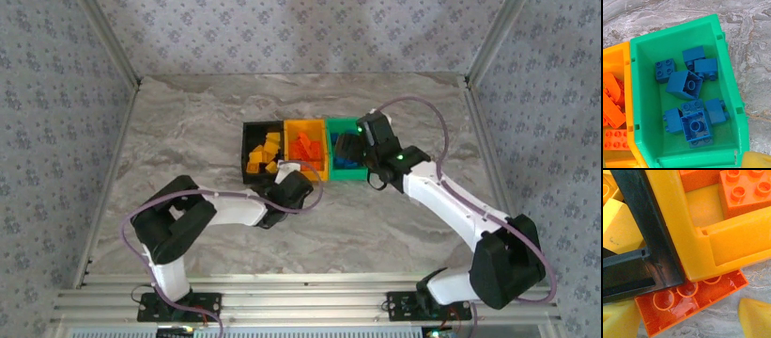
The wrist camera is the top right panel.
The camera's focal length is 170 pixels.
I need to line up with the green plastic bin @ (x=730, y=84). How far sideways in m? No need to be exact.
right by 0.06
